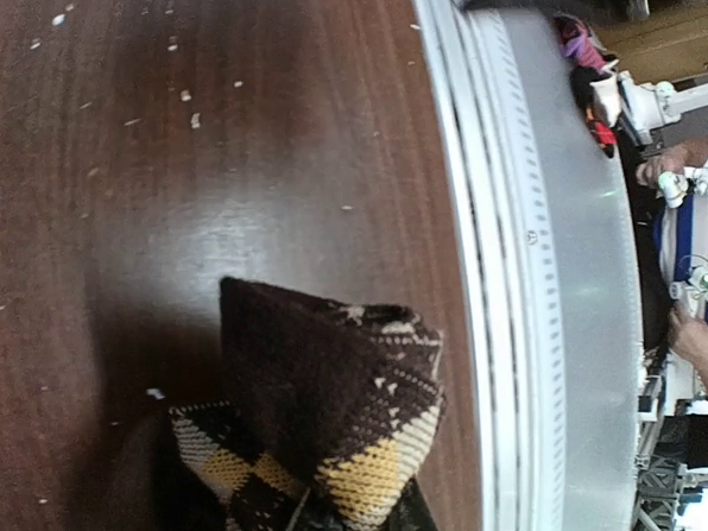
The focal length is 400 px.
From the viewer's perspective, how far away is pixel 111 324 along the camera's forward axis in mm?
95

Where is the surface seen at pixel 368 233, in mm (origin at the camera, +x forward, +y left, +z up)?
(163, -6, 13)

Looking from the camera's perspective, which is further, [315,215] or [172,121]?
[315,215]

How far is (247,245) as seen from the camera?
0.127 m

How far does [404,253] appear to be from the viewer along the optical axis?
0.176 m

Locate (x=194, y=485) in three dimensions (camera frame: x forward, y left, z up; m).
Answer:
(0.102, 0.049, -0.066)

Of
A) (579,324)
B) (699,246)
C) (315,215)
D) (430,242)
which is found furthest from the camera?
(699,246)

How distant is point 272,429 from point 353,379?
0.071 feet

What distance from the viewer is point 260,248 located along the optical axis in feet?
0.425

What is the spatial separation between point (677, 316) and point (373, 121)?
0.883 m

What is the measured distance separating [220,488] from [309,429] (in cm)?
3.6

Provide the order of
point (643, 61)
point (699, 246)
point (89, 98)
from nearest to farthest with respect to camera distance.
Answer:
point (89, 98) < point (699, 246) < point (643, 61)

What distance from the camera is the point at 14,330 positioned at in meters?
0.077

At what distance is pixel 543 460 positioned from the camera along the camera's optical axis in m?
0.251

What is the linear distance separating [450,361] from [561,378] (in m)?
0.153

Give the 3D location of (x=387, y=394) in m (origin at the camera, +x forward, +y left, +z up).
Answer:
(0.066, -0.006, -0.022)

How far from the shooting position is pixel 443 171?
0.204 meters

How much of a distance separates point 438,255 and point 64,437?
0.559 feet

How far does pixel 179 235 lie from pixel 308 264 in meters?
0.047

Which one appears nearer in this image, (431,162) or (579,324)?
(431,162)

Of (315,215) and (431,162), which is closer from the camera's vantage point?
(315,215)

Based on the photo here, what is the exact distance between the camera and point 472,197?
21.9 centimetres

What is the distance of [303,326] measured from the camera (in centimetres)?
6.9
